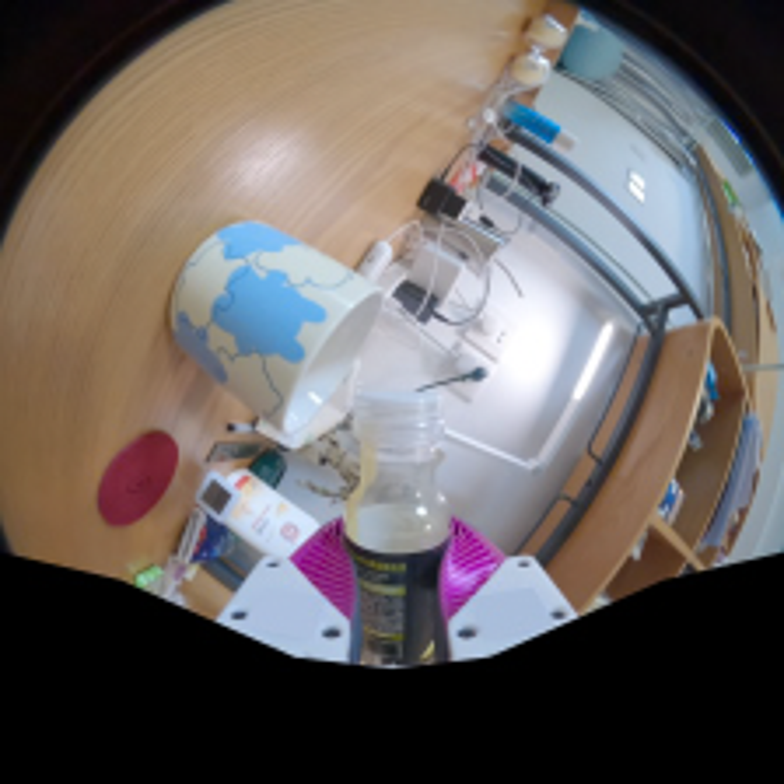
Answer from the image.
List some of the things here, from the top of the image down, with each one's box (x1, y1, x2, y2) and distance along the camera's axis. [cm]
1. black power adapter: [416, 178, 466, 220]; 33.8 cm
2. white blue mug: [172, 220, 382, 434]; 10.1 cm
3. white cable: [444, 228, 494, 326]; 41.8 cm
4. black power adapter: [392, 280, 438, 322]; 44.5 cm
5. white carton: [224, 469, 318, 556]; 31.1 cm

